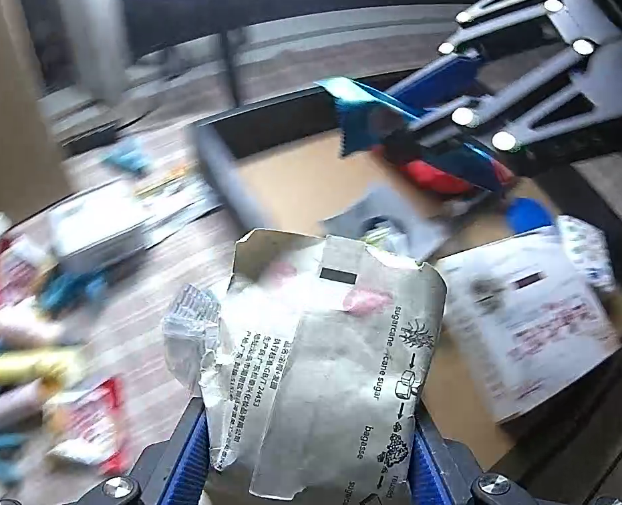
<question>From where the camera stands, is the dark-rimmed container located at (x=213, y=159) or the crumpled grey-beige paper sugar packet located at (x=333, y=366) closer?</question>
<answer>crumpled grey-beige paper sugar packet</answer>
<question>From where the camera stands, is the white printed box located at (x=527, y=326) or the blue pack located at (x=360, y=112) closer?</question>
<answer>blue pack</answer>
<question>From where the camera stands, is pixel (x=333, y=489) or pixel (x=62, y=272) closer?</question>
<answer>pixel (x=333, y=489)</answer>
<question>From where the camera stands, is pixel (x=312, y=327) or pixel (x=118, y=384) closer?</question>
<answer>pixel (x=312, y=327)</answer>
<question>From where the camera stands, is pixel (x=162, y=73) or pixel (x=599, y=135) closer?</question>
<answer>pixel (x=599, y=135)</answer>
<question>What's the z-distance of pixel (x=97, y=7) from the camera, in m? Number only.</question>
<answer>0.310</answer>
